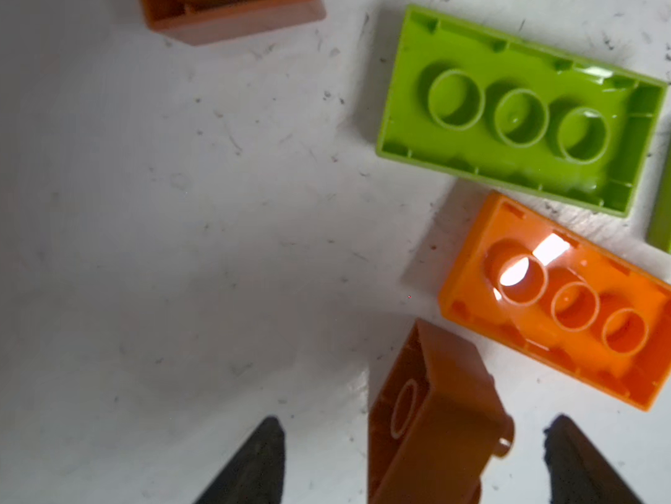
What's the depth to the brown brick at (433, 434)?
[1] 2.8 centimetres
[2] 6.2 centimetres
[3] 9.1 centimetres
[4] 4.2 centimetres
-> 3
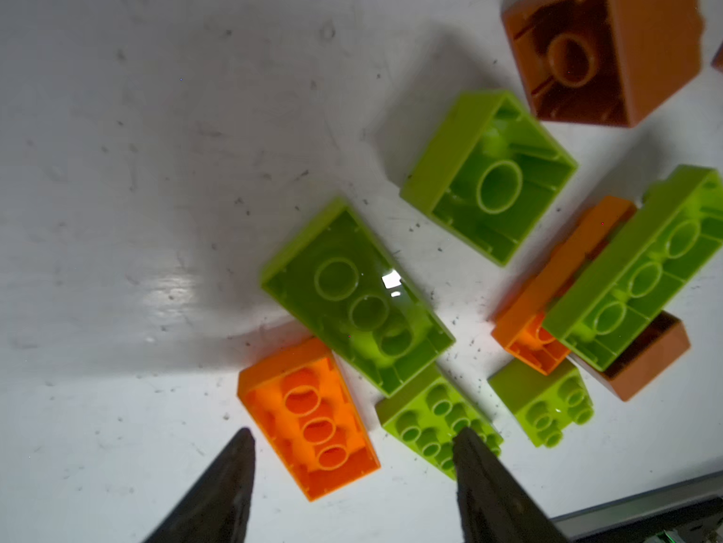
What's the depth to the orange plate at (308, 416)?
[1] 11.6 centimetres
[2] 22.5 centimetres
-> 1
